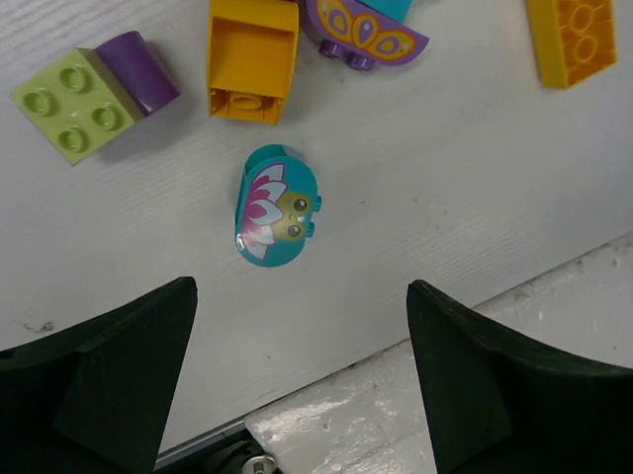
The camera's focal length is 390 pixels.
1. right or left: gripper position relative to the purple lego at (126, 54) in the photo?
right
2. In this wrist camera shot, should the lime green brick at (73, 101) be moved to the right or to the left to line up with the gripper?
right
